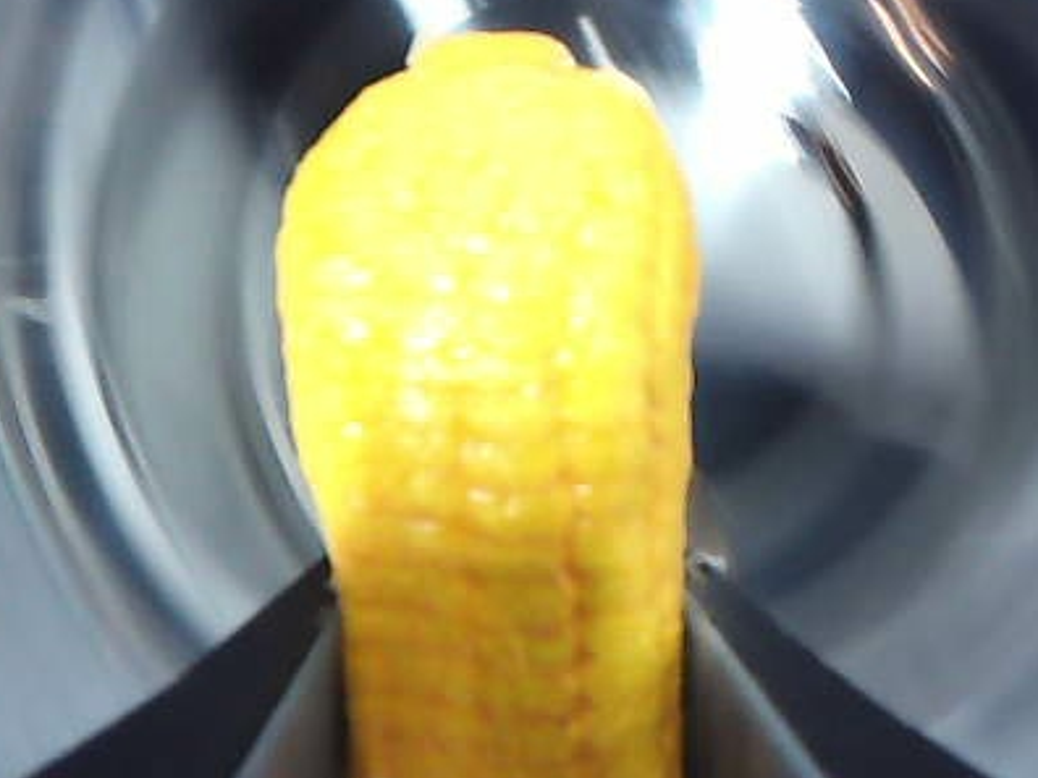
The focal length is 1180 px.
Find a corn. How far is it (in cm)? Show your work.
Position in the image: (488, 268)
Opposite edges: (321, 517), (682, 508)
Apparent span = sqrt((682 - 321)^2 + (517 - 508)^2) = 361 px
Real span: about 3.3 cm
Distance = focal length * real span / apparent span = 1180 * 3.3 / 361 = 10.8 cm
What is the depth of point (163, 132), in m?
0.269
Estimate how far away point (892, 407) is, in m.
0.305
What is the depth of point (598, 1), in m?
0.307
